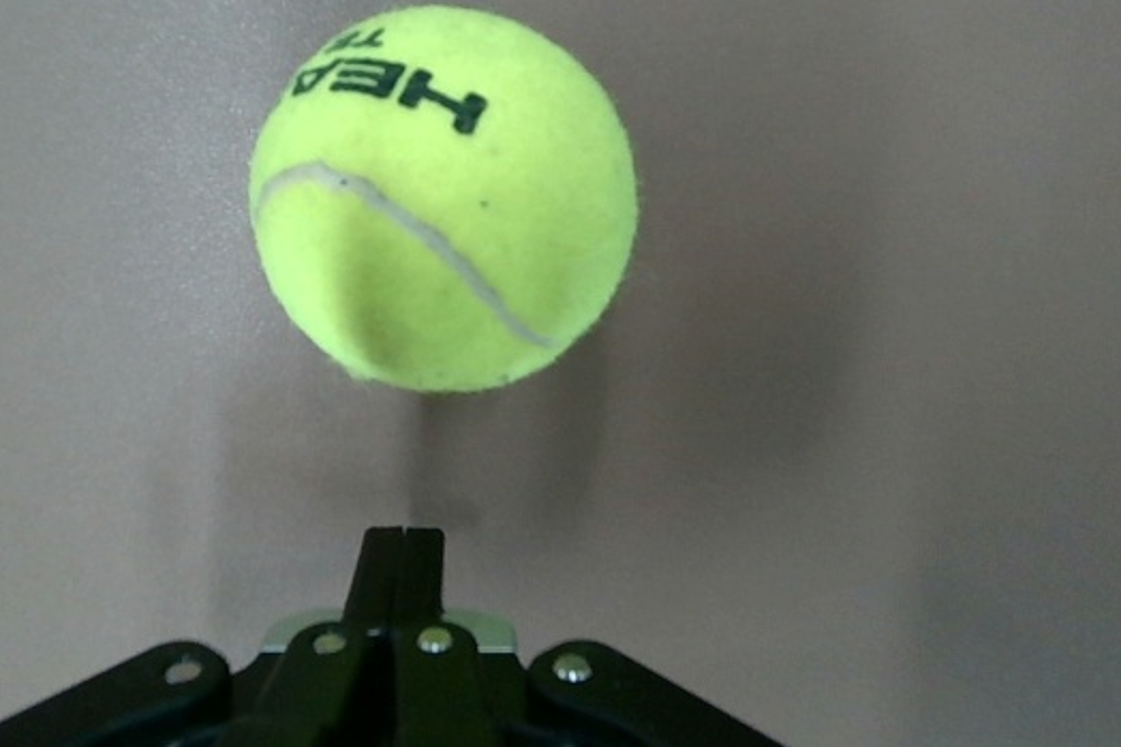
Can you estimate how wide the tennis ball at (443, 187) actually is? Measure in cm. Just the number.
6.2
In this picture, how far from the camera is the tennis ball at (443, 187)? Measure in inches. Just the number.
4.6
